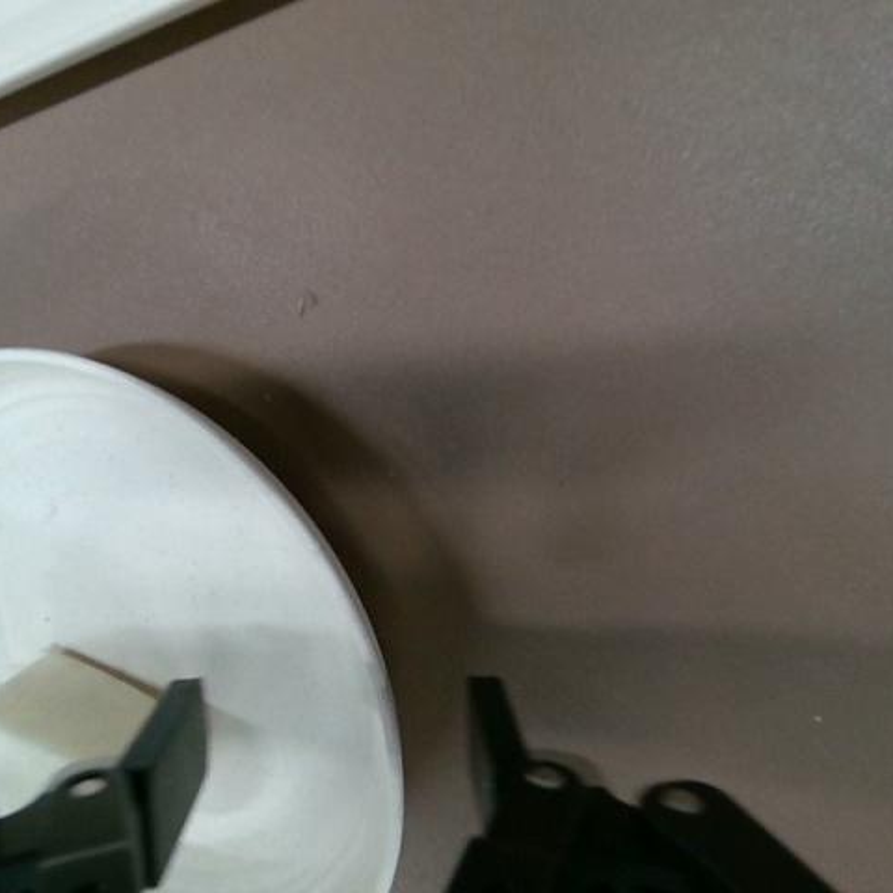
<question>Estimate the left/right move needed to align the gripper with the plate near (36,501).</question>
<answer>Left by 9.4 cm.</answer>
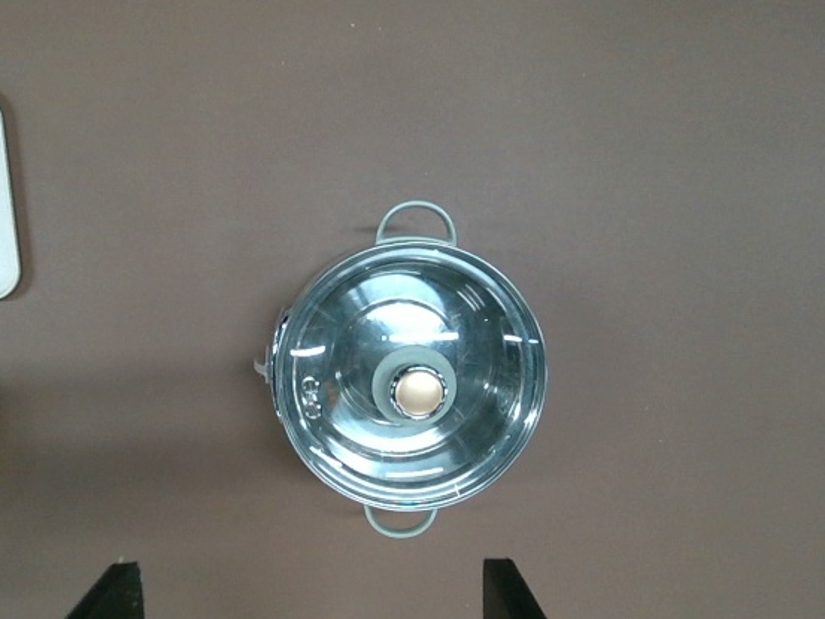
<question>Estimate the left/right move needed to align the gripper with the steel pot near (402,369).</question>
<answer>Right by 5.5 cm.</answer>
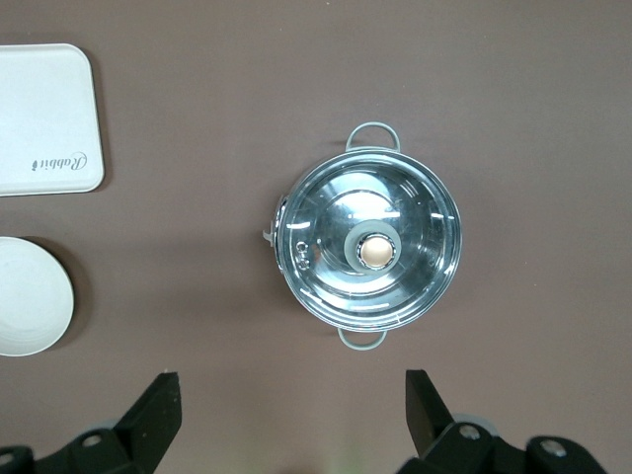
<question>Estimate the left/right move needed to align the gripper with the pot near (362,236).</question>
<answer>Right by 6.7 cm.</answer>
